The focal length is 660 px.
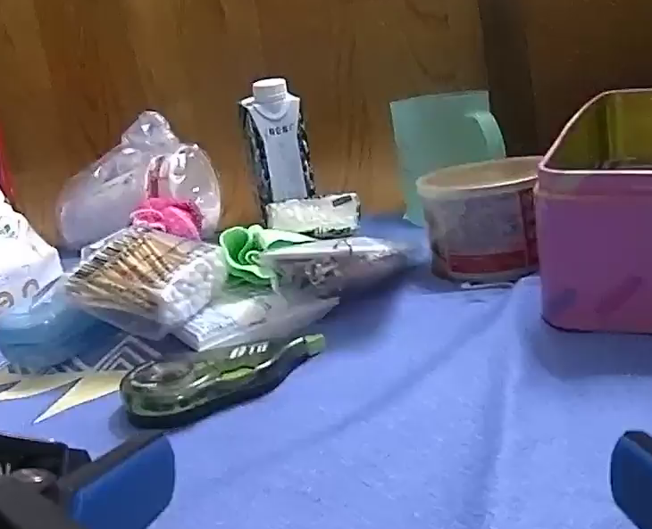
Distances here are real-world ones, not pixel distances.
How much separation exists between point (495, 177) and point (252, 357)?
167mm

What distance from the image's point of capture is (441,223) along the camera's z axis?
0.355 metres

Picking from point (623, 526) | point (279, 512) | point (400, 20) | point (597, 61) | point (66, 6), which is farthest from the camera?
point (66, 6)

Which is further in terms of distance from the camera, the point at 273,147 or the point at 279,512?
the point at 273,147

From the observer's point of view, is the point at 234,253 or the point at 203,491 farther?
the point at 234,253

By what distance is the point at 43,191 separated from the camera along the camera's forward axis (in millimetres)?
738

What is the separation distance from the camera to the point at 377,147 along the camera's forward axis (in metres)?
0.619

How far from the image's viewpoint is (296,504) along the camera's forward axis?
0.200m

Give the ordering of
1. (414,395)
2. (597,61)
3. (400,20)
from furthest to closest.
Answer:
(400,20)
(597,61)
(414,395)

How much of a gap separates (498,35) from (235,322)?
36.3 centimetres

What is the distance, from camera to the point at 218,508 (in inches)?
8.09

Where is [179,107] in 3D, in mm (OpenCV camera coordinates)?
(-154, -162, 663)

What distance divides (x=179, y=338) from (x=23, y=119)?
1.645 ft

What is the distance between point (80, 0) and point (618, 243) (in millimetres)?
626

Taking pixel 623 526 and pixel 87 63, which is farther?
pixel 87 63

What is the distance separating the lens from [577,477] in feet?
0.595

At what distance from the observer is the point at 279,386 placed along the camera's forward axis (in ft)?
0.925

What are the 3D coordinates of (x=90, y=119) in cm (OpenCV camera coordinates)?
(-26.5, -16.1, 69.8)

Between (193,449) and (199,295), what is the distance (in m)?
0.107

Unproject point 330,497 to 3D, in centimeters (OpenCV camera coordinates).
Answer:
(0.1, 7.3, 20.0)

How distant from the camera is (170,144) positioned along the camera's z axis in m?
0.627

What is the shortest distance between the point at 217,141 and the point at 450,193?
0.375 meters

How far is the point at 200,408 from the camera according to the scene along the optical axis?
26.6cm
